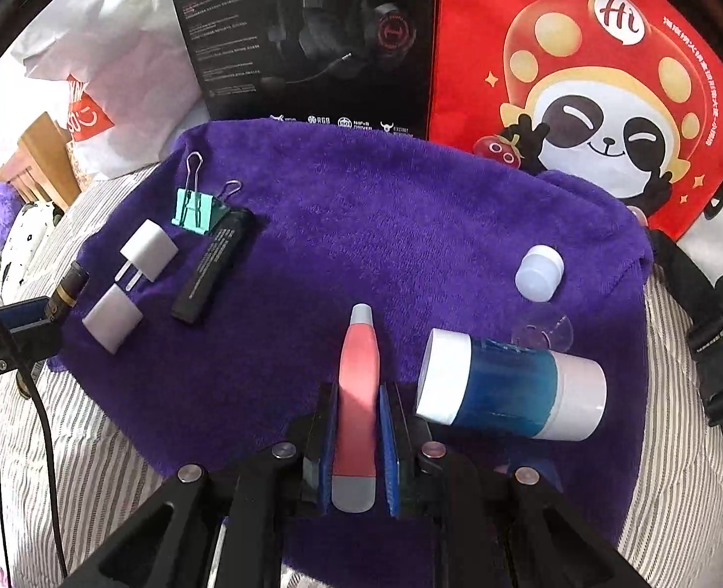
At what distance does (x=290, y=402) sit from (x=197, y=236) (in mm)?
131

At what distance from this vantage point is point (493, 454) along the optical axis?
107 millimetres

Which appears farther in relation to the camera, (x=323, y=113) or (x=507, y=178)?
(x=323, y=113)

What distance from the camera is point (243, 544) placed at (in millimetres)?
42

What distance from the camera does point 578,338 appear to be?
13.0cm

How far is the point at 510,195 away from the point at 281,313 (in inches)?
5.63

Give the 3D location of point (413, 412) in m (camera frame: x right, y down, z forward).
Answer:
(0.019, 0.043, 0.103)

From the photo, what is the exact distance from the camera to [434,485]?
6.7 cm

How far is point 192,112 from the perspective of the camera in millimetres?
238

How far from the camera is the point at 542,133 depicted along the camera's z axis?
0.146 meters

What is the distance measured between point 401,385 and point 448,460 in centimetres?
5.5

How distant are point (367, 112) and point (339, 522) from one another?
25.2cm

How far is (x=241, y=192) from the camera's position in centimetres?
20.1

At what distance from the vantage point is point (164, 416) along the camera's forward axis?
0.122 meters

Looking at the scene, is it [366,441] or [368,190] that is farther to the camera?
[368,190]

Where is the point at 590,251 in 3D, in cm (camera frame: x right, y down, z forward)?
(13.4, -2.7, 14.2)

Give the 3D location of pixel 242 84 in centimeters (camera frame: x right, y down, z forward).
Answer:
(-10.0, -18.1, 20.2)

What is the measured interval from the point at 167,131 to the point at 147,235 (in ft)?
0.549

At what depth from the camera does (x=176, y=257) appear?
0.575 ft

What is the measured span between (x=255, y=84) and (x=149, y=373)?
9.06 inches

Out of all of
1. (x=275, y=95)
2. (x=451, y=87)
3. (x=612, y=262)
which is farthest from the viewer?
(x=275, y=95)

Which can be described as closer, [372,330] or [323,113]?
[372,330]

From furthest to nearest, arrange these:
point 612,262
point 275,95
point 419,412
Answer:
point 275,95 → point 612,262 → point 419,412
